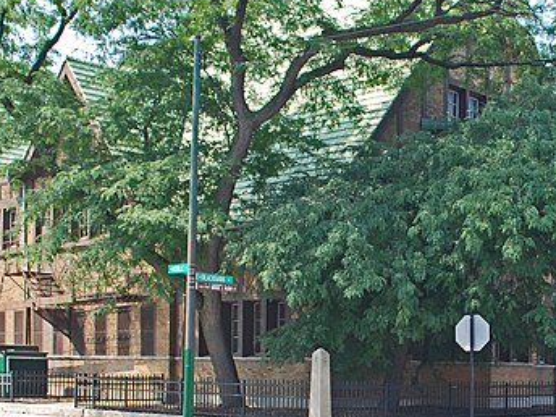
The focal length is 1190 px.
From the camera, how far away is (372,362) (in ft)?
93.7

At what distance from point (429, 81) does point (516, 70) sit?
2378mm

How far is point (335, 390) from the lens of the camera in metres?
27.8

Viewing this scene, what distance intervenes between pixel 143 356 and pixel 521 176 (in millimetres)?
17595

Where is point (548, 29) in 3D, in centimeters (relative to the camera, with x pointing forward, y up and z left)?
(2931, 446, -675)

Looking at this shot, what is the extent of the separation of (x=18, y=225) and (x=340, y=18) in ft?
39.5

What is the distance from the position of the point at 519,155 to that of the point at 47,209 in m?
11.9

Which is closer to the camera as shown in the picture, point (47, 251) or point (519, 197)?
point (519, 197)

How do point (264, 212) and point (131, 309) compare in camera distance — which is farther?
point (131, 309)

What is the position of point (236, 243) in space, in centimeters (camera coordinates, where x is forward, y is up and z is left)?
(2771, -80, 94)

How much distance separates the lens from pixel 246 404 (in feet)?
95.6

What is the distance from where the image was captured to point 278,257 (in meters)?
26.0

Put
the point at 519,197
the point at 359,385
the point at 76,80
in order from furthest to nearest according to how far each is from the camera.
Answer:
the point at 76,80 → the point at 359,385 → the point at 519,197

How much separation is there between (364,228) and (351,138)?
27.4 ft

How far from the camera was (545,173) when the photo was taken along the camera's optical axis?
78.2 ft

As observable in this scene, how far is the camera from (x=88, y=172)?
28612 mm

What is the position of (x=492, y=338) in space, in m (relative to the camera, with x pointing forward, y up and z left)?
(29.41, -3.25, -5.33)

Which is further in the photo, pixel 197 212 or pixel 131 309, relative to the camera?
pixel 131 309

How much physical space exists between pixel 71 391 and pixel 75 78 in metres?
9.89

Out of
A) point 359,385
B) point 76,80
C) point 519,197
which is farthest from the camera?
point 76,80

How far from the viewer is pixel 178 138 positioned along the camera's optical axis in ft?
101

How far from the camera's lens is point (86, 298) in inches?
1527

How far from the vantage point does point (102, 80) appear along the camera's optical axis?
3008 centimetres
